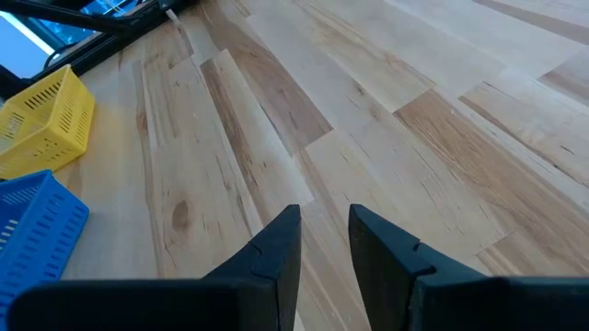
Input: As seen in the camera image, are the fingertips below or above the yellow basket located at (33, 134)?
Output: In the camera image, the fingertips are below the yellow basket located at (33, 134).
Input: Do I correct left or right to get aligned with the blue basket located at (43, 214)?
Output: Looks like left.
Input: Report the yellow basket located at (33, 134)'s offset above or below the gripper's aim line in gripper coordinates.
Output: Go 2.6 cm down.
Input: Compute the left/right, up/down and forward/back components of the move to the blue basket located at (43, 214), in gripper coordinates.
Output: The gripper should go 23.7 cm left, 7.7 cm down and 13.4 cm forward.
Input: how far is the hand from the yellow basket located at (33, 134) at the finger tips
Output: 37.5 cm.
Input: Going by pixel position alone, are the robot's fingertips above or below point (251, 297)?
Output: The robot's fingertips appear above point (251, 297) in the camera image.
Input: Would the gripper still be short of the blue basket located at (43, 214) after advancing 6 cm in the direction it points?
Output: yes
